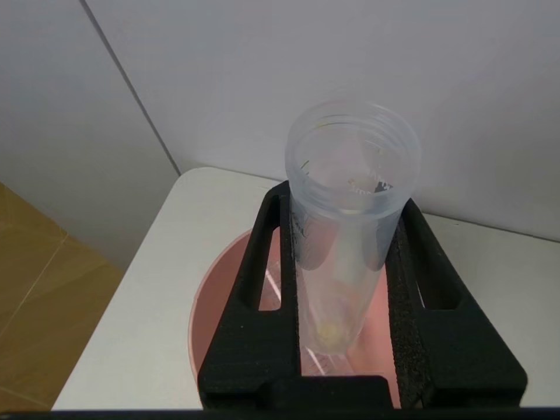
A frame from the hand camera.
Which object has the greater depth, the spot at (91, 350) or the spot at (521, 46)? -> the spot at (91, 350)
Is the spot at (23, 89) less than 80 cm away from where the picture was taken? -> yes
Pick the nearer of the spot at (456, 209) and the spot at (83, 233). -> the spot at (456, 209)
how far away is the spot at (164, 303) from the camera in this shot
I need it in centimeters. -> 33 cm
